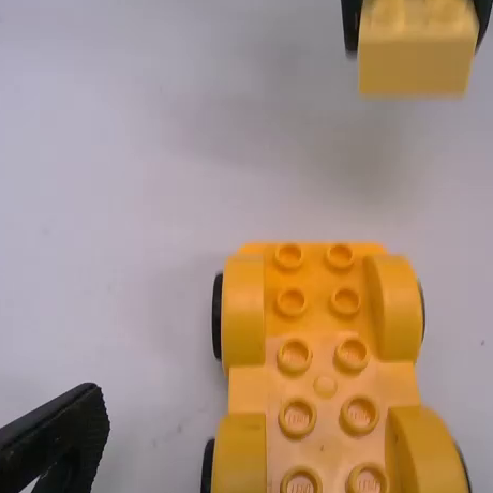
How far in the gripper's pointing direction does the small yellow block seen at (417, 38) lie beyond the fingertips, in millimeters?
62 millimeters
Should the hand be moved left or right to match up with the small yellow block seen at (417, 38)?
Right
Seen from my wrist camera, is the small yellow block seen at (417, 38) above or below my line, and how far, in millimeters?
75 millimeters up
